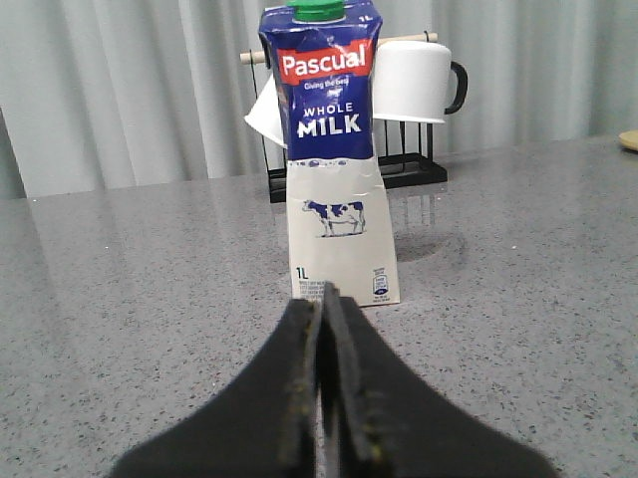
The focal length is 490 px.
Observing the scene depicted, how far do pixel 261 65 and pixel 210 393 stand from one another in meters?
0.498

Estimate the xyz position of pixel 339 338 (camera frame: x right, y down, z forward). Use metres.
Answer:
(0.004, 0.023, 0.094)

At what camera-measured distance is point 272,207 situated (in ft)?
1.961

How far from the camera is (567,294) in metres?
0.334

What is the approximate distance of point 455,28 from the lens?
73.1 centimetres

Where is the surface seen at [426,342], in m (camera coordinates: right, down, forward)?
(0.064, 0.074, 0.297)

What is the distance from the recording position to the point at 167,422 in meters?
0.252

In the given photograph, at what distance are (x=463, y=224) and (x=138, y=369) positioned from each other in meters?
0.317

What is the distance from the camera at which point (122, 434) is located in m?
0.248

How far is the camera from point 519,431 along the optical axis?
224 millimetres

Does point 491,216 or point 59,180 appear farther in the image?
point 59,180

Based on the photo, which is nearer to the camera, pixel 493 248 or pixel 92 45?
pixel 493 248

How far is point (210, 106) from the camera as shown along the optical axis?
74.7 centimetres

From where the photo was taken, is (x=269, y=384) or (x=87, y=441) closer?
(x=269, y=384)

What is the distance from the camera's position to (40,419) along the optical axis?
0.265 metres

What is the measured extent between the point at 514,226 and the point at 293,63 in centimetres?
28.0

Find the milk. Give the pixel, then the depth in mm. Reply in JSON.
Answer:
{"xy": [334, 168], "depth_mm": 296}

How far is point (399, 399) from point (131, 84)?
0.746 meters
